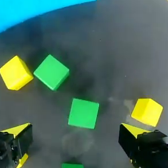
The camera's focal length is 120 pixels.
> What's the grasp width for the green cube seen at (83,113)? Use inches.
1.1 in
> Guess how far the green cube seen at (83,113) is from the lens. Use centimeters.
12.4 cm
